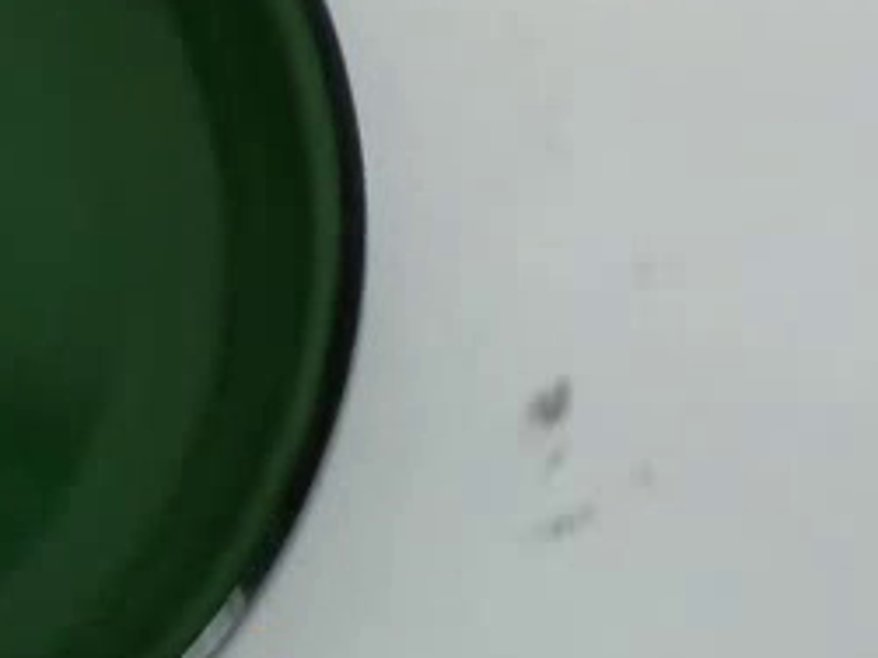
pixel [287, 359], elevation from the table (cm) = 2.8
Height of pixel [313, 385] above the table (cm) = 3.2
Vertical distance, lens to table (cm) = 33.6
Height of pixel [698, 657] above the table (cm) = 0.0
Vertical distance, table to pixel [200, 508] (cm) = 2.0
